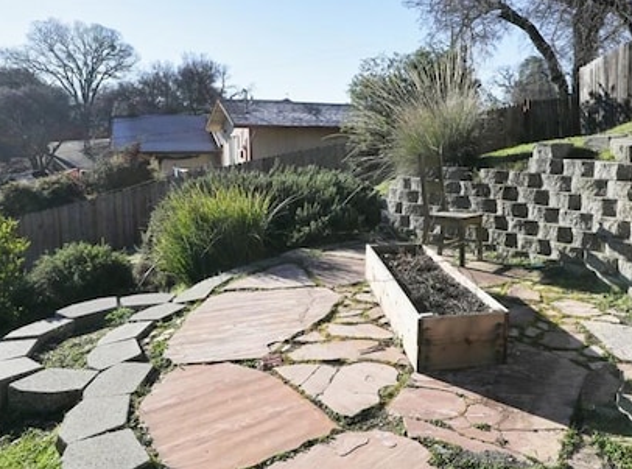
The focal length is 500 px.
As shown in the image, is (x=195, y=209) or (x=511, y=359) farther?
(x=195, y=209)

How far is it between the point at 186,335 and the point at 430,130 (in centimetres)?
317

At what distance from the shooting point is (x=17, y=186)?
1121 cm

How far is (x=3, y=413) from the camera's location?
2338 millimetres

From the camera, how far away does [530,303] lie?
301 centimetres

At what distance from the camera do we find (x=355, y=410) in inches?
74.0

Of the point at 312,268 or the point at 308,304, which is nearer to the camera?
the point at 308,304

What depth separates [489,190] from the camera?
14.2ft

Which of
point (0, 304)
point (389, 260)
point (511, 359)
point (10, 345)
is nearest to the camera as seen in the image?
point (511, 359)

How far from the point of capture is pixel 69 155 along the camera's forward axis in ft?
86.2

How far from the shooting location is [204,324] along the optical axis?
9.43 ft

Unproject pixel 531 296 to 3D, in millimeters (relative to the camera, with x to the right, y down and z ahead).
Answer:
(1374, 390, 3128)

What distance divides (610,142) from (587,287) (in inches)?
46.7

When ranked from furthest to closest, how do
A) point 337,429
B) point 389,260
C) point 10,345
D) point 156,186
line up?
point 156,186, point 389,260, point 10,345, point 337,429

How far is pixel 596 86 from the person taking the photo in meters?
6.79

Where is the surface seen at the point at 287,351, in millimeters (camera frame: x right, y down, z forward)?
(-133, 557, 2478)

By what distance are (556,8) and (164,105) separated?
2536 centimetres

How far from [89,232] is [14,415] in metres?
6.65

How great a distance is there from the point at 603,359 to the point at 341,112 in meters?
14.5

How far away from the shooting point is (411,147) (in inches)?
195

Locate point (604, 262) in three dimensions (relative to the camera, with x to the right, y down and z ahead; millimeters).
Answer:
(1971, 187, 3303)

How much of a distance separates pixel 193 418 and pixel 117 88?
31843 mm
